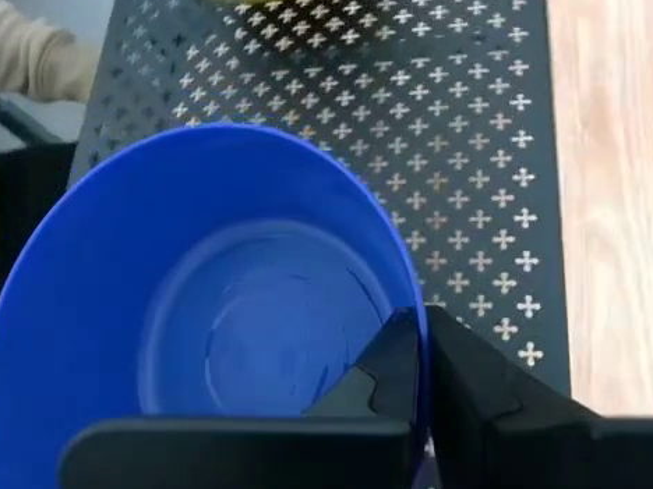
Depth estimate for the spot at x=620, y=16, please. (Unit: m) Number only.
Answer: 0.314
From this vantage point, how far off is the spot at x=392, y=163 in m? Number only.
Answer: 0.184
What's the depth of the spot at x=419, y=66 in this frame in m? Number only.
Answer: 0.192
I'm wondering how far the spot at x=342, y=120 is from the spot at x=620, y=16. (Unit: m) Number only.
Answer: 0.271
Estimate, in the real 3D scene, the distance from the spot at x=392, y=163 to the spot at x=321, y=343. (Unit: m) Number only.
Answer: 0.083
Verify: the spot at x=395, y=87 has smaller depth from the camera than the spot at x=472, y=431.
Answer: no
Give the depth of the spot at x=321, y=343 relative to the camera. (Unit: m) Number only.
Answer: 0.140
